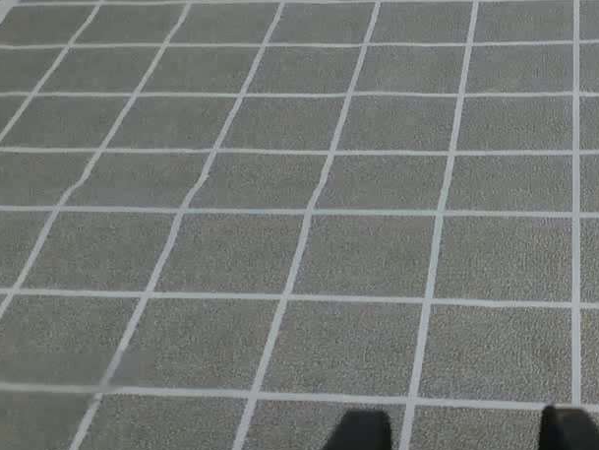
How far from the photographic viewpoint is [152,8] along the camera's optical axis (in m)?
0.472

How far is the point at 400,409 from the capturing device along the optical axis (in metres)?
0.261

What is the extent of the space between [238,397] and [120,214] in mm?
107

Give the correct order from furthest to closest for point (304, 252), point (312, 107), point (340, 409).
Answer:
point (312, 107) → point (304, 252) → point (340, 409)

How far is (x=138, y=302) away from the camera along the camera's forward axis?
1.032 feet

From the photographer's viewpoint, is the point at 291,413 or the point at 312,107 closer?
the point at 291,413

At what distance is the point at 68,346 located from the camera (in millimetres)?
305

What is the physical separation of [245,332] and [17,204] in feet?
0.408

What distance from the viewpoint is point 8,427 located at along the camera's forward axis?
284mm

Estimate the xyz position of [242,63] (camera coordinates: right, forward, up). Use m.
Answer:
(-0.026, 0.419, 0.074)

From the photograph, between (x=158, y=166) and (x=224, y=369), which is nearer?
(x=224, y=369)

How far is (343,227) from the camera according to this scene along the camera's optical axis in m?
0.324

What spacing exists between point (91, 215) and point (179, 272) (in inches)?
2.07

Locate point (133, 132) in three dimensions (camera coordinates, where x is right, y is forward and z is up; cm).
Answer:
(-6.9, 39.3, 3.9)

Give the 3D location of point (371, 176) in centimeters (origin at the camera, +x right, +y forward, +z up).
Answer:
(2.8, 34.3, 1.9)

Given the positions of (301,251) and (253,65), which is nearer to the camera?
(301,251)

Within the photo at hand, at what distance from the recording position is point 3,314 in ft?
1.057

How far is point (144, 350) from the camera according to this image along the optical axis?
0.298 metres

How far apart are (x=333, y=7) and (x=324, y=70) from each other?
0.057m

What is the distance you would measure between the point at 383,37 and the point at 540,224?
0.486ft

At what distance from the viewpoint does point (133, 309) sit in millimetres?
313

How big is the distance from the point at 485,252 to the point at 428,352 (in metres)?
0.047

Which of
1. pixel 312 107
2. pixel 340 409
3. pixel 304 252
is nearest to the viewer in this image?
pixel 340 409
